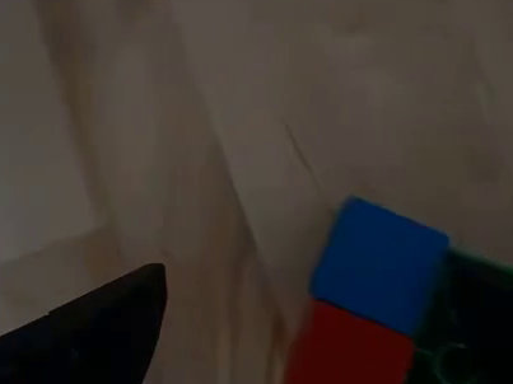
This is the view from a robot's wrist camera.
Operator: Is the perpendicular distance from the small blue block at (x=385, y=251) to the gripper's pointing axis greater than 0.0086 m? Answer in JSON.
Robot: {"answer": true}
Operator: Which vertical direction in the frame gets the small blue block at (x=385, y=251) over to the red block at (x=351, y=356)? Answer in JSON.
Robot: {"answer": "down"}
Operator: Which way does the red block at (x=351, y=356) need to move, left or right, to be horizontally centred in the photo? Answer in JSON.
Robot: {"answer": "left"}
